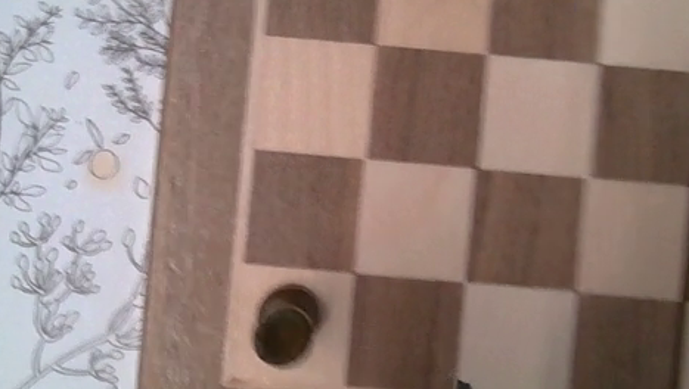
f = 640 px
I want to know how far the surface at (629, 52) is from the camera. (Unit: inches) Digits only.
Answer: 6.8
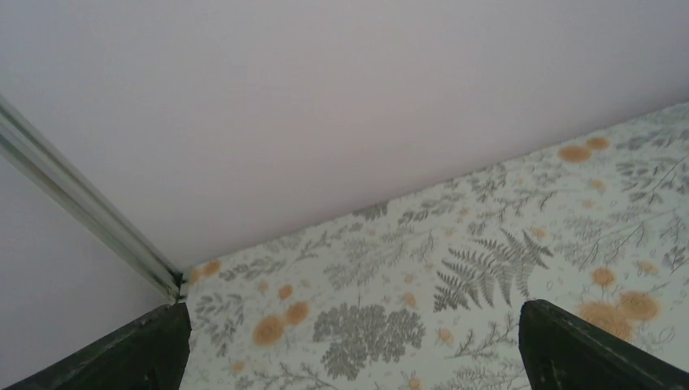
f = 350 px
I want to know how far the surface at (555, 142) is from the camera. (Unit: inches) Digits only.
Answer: 21.7
